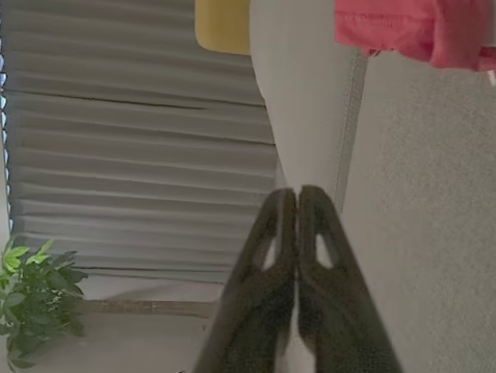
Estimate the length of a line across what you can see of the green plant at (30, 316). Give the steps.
Real span ~ 75.3 cm
Edges: (29, 366), (32, 253)
Apparent span = sqrt((32 - 29)**2 + (366 - 253)**2) = 113 px
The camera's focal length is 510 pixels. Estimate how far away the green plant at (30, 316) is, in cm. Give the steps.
Distance = focal length * real span / apparent span = 510 * 75.3 / 113 = 339.8 cm
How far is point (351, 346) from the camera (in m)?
0.07
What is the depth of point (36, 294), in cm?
344.8
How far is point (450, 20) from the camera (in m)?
0.18
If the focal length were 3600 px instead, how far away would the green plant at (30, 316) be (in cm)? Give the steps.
Distance = focal length * real span / apparent span = 3600 * 75.3 / 113 = 2398.9 cm
